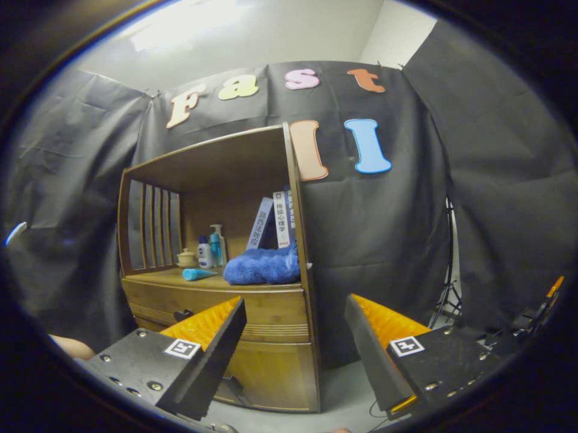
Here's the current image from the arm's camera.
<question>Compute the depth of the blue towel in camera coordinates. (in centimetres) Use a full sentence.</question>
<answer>The depth of the blue towel is 36.4 cm.</answer>
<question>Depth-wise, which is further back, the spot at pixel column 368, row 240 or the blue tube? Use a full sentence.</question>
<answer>Comparing the blue tube and the spot at pixel column 368, row 240, the more distant object is the spot at pixel column 368, row 240.</answer>
